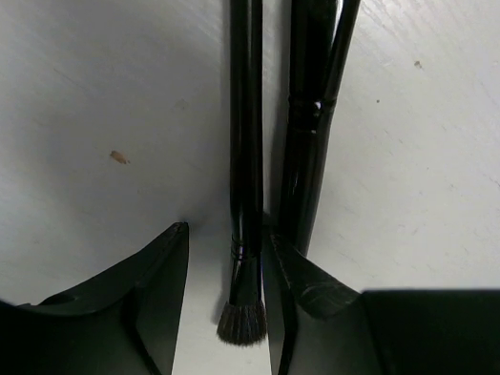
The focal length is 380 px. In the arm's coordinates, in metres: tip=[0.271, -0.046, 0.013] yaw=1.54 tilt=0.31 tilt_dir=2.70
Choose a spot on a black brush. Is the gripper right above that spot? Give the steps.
Black brush: at (242, 327)
Spot straight below the gripper: (223, 228)
Error right in the picture: about 0.008 m
Error up in the picture: about -0.056 m
Picture right, in the arm's axes = (cos(yaw), sin(yaw)) = (cos(1.54), sin(1.54)) = (0.031, 1.000)
Picture up, in the arm's axes = (-sin(yaw), cos(yaw)) = (-1.000, 0.031)
Move = error right * picture right + error up * picture up = 0.008 * (0.031, 1.000) + (-0.056) * (-1.000, 0.031) = (0.056, 0.006) m
Goal = tip + move = (0.271, -0.046) + (0.056, 0.006) = (0.327, -0.040) m
Distance to move = sqrt(0.056^2 + 0.006^2) = 0.056 m
Lined up (within 0.02 m)? 0.056 >= 0.02, so no
